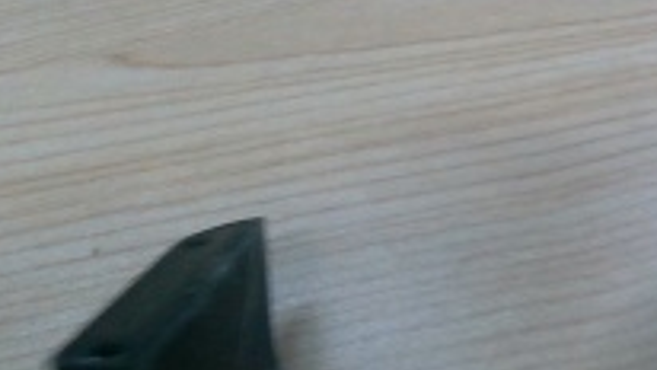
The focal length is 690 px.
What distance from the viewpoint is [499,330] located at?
0.101 meters

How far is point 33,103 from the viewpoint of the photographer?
138 millimetres

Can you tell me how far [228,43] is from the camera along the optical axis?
0.140m

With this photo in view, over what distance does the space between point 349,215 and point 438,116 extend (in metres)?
0.025

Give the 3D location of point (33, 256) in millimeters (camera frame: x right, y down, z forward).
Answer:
(-46, 12, 121)

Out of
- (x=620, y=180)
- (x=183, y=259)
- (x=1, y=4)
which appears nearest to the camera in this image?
(x=183, y=259)

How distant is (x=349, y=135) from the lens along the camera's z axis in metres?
0.124

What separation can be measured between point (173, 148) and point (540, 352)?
7.2 centimetres

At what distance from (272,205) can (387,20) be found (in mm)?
44

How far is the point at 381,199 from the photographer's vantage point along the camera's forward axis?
116 millimetres

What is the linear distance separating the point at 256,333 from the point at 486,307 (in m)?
0.035

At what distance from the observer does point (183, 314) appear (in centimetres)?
7.3

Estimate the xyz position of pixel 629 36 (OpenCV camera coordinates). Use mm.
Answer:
(57, -28, 126)

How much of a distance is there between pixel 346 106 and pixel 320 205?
0.021 m

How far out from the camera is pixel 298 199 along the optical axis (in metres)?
0.119

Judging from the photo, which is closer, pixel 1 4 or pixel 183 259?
pixel 183 259

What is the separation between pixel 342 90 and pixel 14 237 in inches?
2.35

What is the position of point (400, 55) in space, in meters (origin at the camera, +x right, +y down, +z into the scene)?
(0.014, -0.024, 0.132)

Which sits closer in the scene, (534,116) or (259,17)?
(534,116)

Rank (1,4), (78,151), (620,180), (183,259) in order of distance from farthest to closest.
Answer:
(1,4), (78,151), (620,180), (183,259)

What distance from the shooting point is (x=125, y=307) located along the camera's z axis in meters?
0.075

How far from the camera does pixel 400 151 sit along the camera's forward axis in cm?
12.1

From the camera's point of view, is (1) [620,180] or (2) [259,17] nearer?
(1) [620,180]
